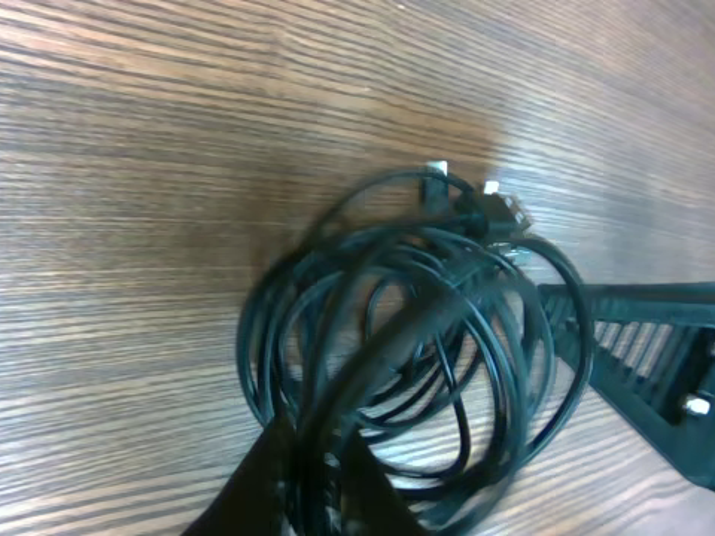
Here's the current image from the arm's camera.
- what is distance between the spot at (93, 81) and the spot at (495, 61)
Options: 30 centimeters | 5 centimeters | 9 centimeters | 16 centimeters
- 16 centimeters
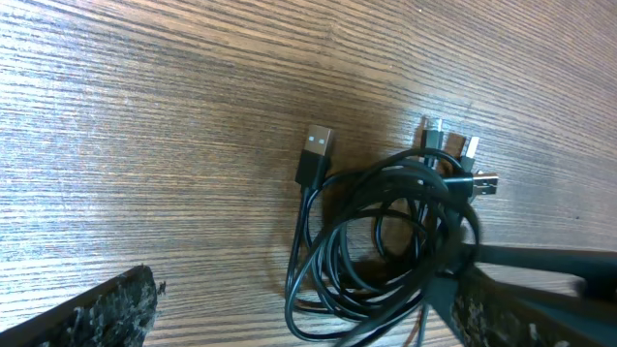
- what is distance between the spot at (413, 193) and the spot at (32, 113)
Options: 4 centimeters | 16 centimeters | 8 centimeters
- 16 centimeters
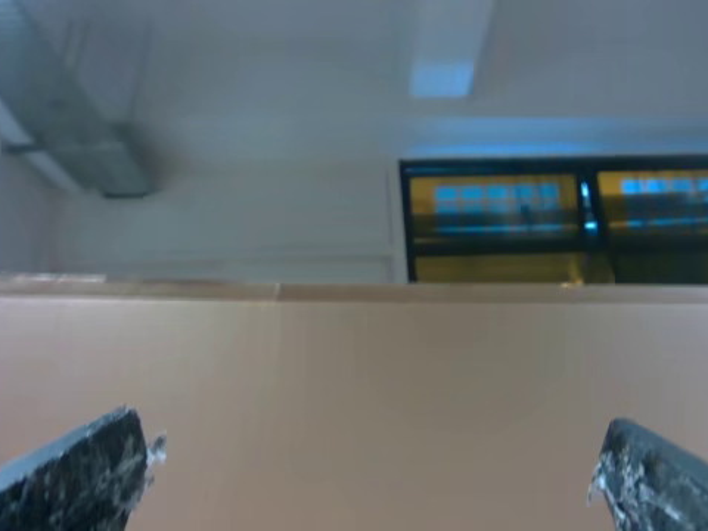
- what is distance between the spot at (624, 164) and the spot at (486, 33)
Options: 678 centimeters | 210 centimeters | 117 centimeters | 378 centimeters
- 117 centimeters
